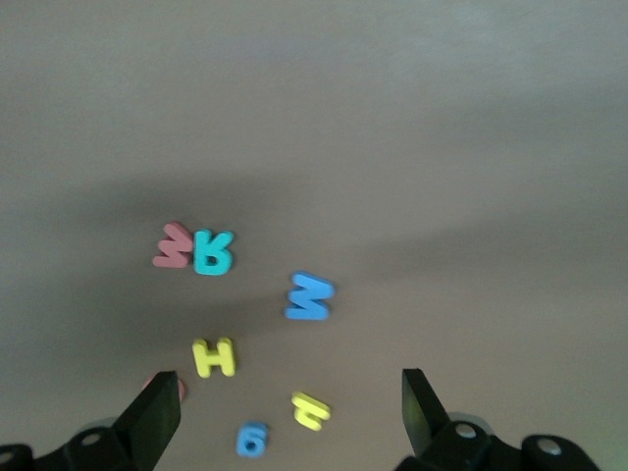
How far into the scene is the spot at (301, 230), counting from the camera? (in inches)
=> About 11 in.
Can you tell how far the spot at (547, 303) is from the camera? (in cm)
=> Maybe 30 cm.
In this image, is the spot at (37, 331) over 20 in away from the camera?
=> no
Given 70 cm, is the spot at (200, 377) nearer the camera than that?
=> yes
